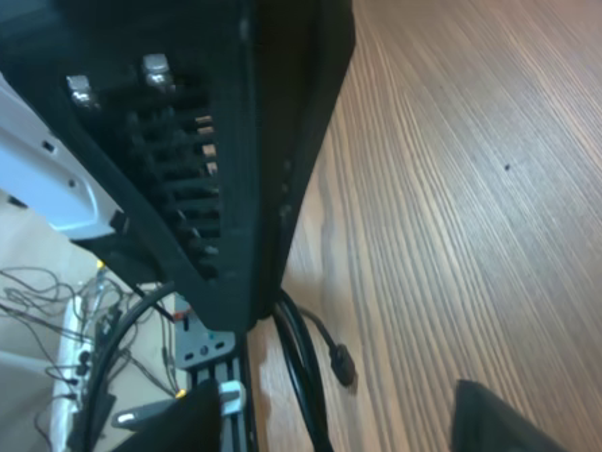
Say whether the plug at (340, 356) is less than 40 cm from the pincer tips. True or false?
true

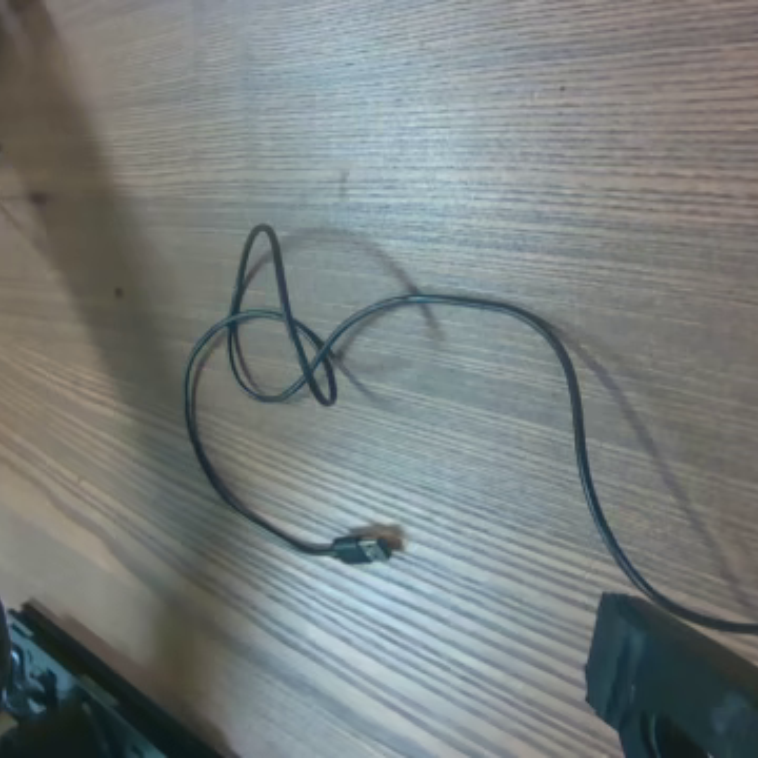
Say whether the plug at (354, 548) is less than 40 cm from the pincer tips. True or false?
true

